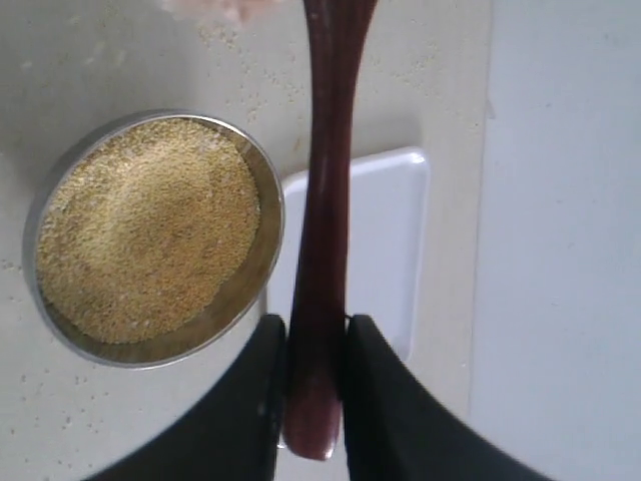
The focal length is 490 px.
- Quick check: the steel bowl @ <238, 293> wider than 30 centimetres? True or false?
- False.
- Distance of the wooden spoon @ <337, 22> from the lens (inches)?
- About 4.2 inches.
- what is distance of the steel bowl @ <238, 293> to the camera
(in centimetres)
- About 31.1 centimetres.
